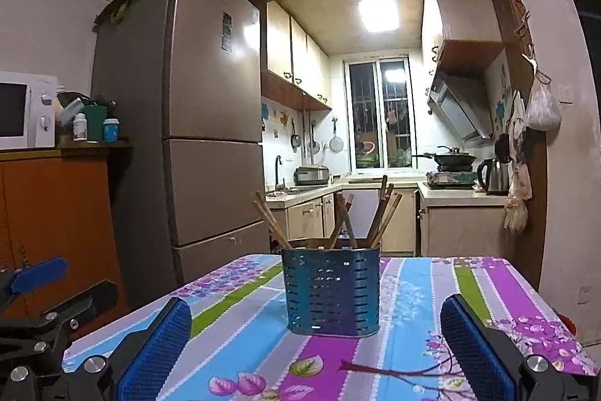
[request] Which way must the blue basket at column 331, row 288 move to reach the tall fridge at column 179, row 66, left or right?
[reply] left
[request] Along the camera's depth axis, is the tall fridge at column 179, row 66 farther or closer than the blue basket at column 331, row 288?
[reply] farther
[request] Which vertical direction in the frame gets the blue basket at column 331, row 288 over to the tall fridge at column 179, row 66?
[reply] up
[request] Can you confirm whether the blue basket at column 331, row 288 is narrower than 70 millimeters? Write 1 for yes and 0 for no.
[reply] 0
